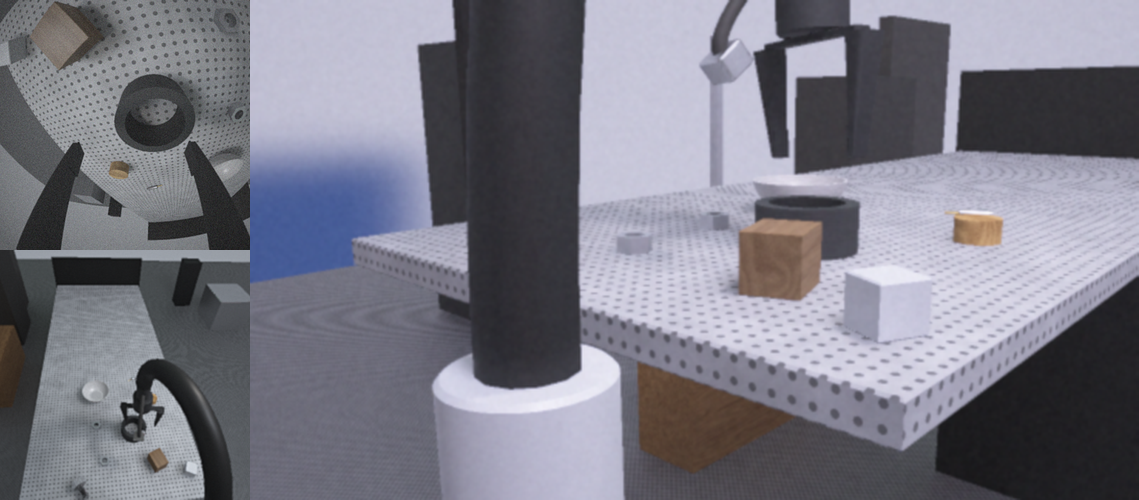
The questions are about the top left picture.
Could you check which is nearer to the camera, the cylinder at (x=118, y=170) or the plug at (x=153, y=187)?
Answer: Looks like the cylinder.
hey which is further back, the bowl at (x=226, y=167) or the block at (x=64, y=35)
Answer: The bowl is farther.
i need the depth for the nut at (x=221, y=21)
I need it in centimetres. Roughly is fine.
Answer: It's 8 cm away.
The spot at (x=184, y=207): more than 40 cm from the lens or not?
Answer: Yep.
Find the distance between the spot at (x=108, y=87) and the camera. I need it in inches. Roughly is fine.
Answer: 7 in.
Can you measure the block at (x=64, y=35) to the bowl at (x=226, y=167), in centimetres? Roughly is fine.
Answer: 43 cm or so.
